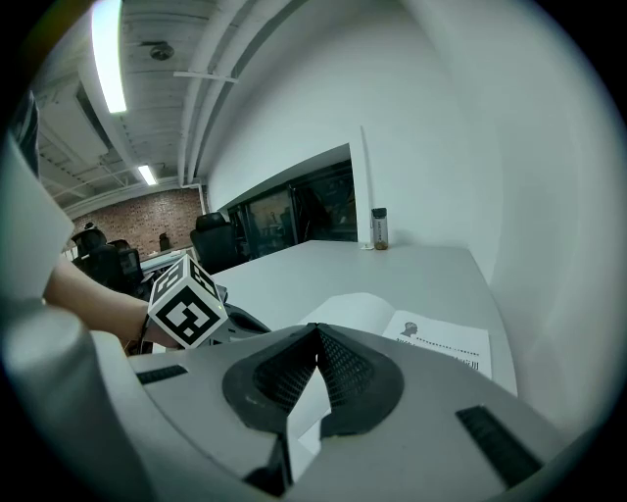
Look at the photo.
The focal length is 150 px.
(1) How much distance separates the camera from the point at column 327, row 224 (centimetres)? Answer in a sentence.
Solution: The point at column 327, row 224 appears at a camera distance of 142 cm.
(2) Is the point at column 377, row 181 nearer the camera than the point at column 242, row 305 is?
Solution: No.
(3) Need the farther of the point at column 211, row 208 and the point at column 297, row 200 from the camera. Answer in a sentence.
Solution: Of the point at column 211, row 208 and the point at column 297, row 200, the one sitting further away is the point at column 211, row 208.
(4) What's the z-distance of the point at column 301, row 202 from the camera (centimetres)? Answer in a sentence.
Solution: The point at column 301, row 202 lies at roughly 156 cm from the camera.
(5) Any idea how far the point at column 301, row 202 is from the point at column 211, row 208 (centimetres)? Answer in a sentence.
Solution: From the point at column 301, row 202 to the point at column 211, row 208 it is 309 cm.
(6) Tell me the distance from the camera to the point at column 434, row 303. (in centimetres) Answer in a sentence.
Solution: From the viewpoint of this photo, the point at column 434, row 303 is 26 cm away.
